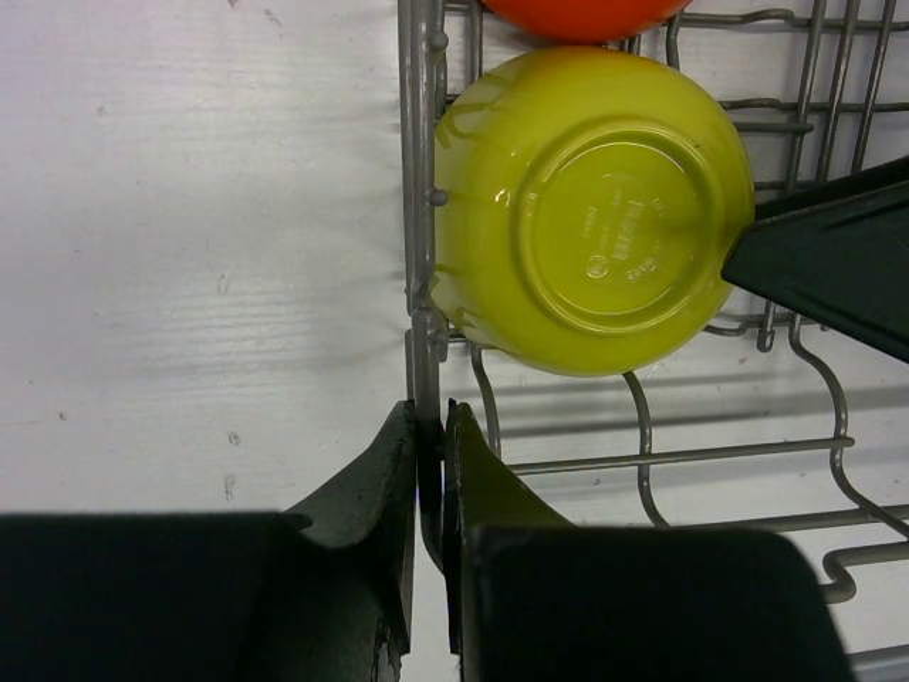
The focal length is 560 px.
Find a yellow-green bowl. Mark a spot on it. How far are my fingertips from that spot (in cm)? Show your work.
Where the fingertips would meet: pixel (433, 437), depth ≈ 14.8 cm
Yellow-green bowl: pixel (594, 174), depth ≈ 14.7 cm
Forward = object depth - fingertip depth = 14.7 - 14.8 = -0.1 cm
Right of the fingertips ≈ 4.3 cm
Down from the fingertips ≈ -7.0 cm
Distance = √(forward² + right² + down²) = √((-0.1)² + 4.3² + (-7.0)²) = 8.2 cm
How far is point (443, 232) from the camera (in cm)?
16.3
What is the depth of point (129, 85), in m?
0.176
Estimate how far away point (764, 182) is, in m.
0.220
